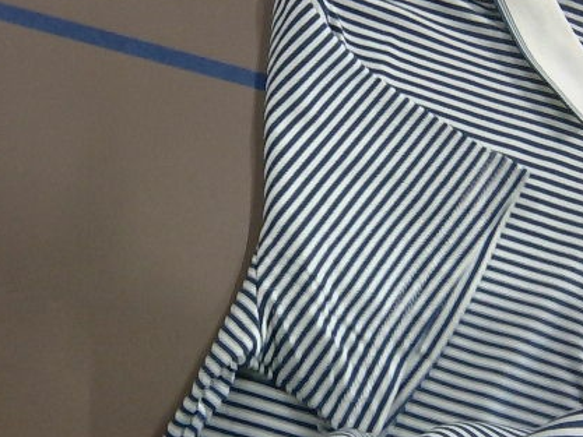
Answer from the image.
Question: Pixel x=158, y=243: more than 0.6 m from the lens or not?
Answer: no

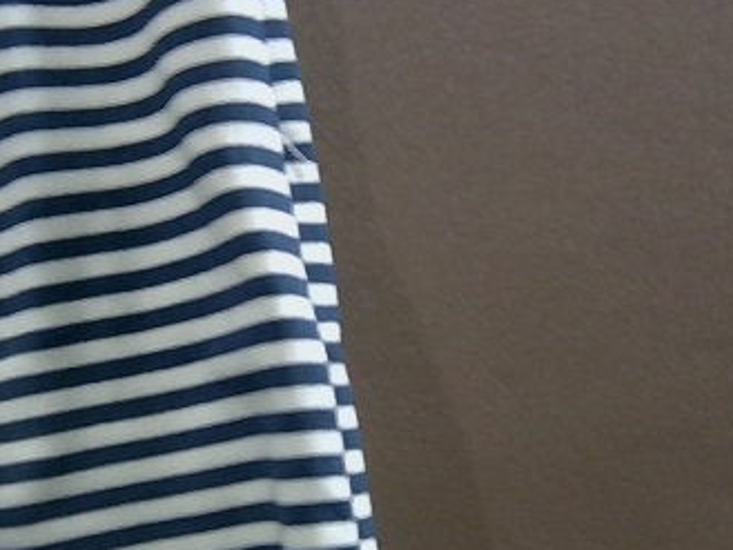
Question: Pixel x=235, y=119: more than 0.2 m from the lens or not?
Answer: no

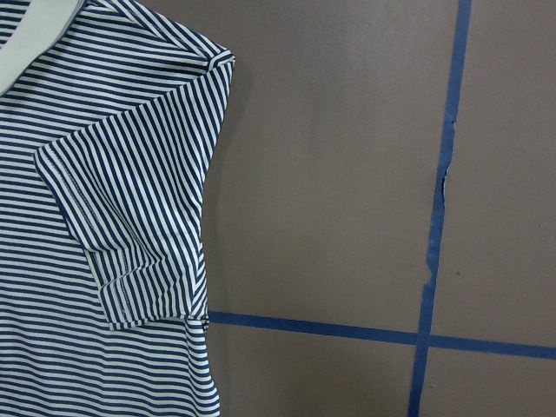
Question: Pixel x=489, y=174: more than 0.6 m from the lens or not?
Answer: no

